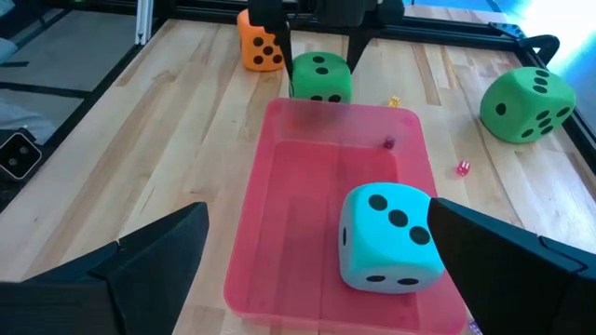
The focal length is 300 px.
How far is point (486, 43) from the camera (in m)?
0.602
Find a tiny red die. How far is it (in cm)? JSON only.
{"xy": [462, 168], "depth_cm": 39.4}
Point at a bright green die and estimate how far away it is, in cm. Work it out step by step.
Position in the image: (528, 100)
Edges: (499, 77), (551, 129)
Apparent span = sqrt((551 - 499)**2 + (129 - 77)**2) = 74 px
Physical span ~ 10.1 cm
Distance = focal length * physical span / apparent span = 300 * 10.1 / 74 = 40.9 cm
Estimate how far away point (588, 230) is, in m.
0.350
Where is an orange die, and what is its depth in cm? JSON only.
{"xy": [262, 51], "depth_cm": 49.8}
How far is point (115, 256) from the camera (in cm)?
6.6
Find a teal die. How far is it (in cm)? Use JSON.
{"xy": [389, 260], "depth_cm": 23.7}
